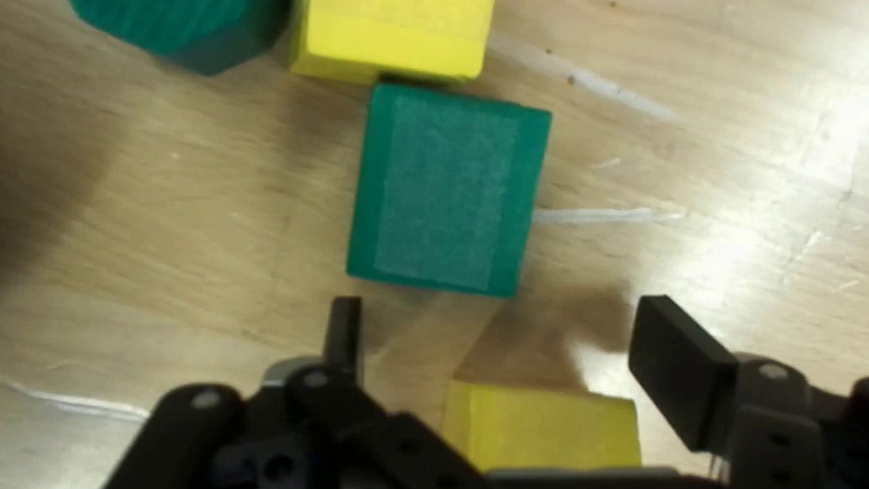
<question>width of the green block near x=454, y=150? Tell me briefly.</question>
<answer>About 1.5 in.</answer>
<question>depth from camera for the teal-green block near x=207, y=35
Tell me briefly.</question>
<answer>Somewhere near 4.3 in.</answer>
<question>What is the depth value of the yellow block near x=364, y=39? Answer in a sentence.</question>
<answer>Its depth is about 4.5 in.</answer>
